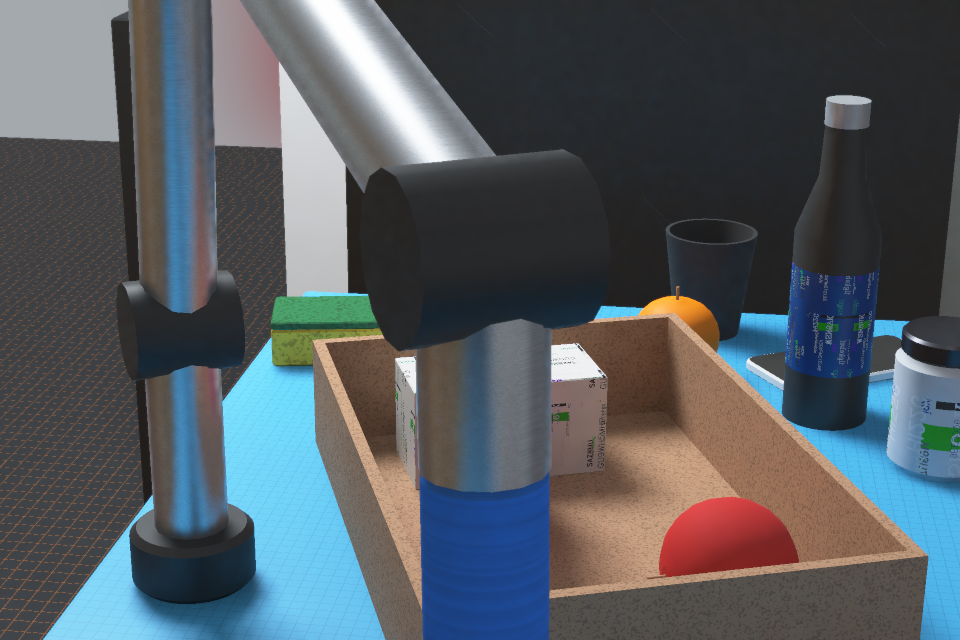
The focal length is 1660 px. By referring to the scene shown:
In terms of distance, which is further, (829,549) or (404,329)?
(829,549)

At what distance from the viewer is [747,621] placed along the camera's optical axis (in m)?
0.826

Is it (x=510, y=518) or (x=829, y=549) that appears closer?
(x=510, y=518)

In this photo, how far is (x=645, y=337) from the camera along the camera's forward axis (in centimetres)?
118.0

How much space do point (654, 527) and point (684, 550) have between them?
0.515 feet

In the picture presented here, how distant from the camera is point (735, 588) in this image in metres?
0.818

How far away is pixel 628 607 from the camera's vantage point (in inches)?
31.80

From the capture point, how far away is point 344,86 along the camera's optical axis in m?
0.548

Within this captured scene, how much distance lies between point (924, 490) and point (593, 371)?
0.229 m

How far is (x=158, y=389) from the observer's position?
91.1 cm

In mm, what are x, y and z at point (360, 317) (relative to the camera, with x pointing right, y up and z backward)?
(-93, 2, -1290)

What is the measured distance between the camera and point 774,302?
5.370ft

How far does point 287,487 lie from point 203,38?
1.159ft

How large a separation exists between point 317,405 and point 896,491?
0.388 m

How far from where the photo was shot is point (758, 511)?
87.8 cm

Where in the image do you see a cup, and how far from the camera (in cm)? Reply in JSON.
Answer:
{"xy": [712, 266], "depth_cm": 131.9}

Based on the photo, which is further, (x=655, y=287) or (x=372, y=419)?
(x=655, y=287)

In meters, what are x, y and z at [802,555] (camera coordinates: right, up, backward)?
(0.189, -0.138, -0.976)
